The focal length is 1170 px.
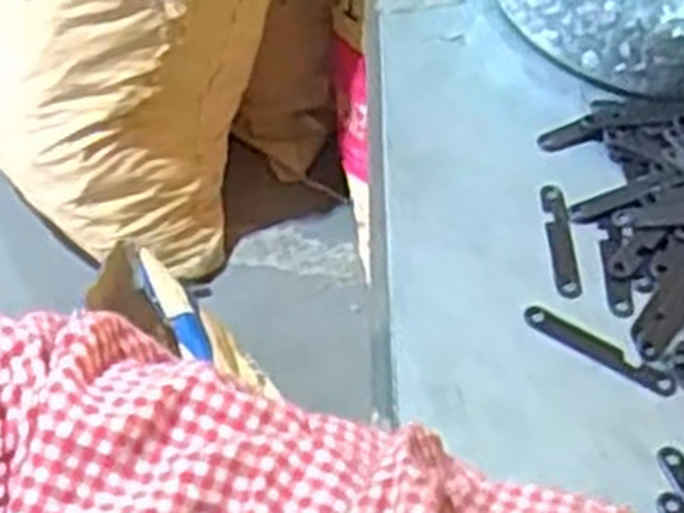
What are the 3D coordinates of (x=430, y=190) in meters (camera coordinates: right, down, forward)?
(0.033, -0.025, 0.434)

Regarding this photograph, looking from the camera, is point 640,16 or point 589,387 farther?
point 640,16

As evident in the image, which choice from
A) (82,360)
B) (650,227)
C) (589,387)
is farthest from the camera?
(650,227)

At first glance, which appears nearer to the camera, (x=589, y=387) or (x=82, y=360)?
(x=82, y=360)

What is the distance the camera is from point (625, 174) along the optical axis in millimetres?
451

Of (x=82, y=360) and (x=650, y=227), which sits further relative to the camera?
(x=650, y=227)

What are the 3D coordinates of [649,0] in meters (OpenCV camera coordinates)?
(0.125, -0.104, 0.475)

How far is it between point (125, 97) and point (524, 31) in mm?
842

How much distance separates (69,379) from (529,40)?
297 mm

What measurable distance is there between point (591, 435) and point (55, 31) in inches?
38.93

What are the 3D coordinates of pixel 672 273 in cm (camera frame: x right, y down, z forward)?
(11.6, 0.5, 41.9)

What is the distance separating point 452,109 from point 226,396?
223 mm

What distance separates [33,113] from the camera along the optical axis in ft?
4.268

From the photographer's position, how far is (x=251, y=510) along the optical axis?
0.859ft

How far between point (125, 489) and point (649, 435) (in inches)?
7.23

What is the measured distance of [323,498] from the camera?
0.269m

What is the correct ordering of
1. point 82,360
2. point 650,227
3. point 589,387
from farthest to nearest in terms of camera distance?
point 650,227 > point 589,387 > point 82,360

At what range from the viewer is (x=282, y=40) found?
5.260ft

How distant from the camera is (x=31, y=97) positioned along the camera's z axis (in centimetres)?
130.0

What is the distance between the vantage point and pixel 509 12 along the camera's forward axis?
504 millimetres

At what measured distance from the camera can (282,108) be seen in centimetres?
164.1

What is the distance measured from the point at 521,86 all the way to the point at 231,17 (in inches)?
34.03

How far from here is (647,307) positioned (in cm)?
40.9
